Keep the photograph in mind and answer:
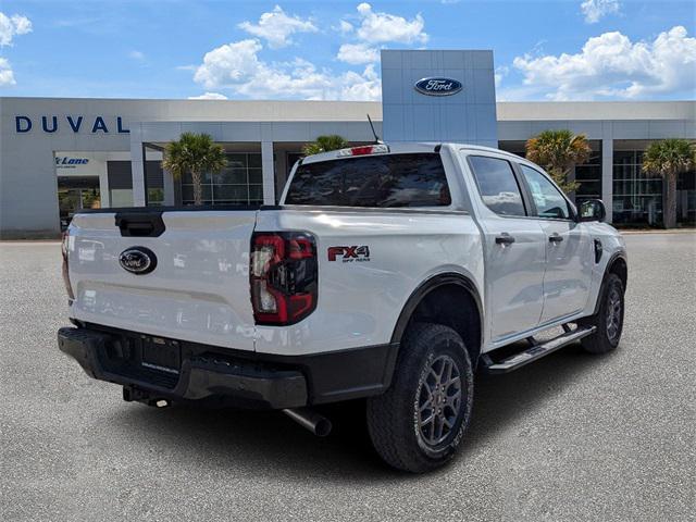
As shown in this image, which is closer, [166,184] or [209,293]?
[209,293]

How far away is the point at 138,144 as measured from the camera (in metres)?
31.6

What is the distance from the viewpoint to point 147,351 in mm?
3391

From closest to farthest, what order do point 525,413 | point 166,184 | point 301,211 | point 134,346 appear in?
point 301,211
point 134,346
point 525,413
point 166,184

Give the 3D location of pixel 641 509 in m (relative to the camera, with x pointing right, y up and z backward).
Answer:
(1.49, -1.26, -2.93)

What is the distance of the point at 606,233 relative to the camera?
5953 mm

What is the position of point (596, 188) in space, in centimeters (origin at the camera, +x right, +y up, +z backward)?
(1655, 482, -3850)

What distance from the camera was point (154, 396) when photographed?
3375 millimetres

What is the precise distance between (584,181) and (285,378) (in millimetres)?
39706

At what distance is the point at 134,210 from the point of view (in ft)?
10.9

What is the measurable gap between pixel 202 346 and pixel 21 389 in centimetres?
276

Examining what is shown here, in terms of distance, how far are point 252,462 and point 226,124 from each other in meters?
30.8

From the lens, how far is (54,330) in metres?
7.23

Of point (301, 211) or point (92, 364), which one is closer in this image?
point (301, 211)

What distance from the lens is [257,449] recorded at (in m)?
3.67

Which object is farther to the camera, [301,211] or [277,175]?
[277,175]

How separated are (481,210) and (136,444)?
2.80 meters

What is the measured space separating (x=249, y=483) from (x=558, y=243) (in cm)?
317

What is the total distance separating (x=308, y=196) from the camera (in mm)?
4770

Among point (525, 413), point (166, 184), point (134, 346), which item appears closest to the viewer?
point (134, 346)

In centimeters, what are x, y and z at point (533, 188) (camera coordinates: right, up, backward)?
(159, 62, -496)

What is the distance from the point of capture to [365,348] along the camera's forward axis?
298cm

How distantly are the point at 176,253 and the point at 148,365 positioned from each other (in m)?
0.78
